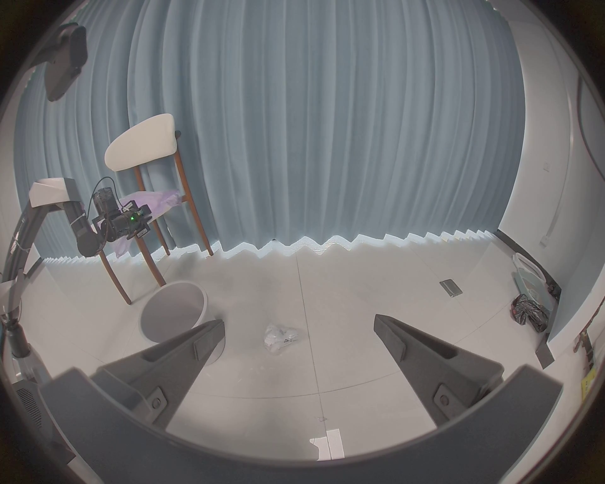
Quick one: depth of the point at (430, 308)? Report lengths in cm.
about 60.6 centimeters
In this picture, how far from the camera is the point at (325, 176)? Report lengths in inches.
about 29.9 inches
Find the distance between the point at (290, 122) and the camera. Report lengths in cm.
about 61.9 centimeters
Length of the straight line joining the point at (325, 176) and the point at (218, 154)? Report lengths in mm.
about 537 millimeters
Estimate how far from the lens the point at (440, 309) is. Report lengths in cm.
about 58.9 centimeters
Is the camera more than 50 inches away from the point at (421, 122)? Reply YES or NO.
NO
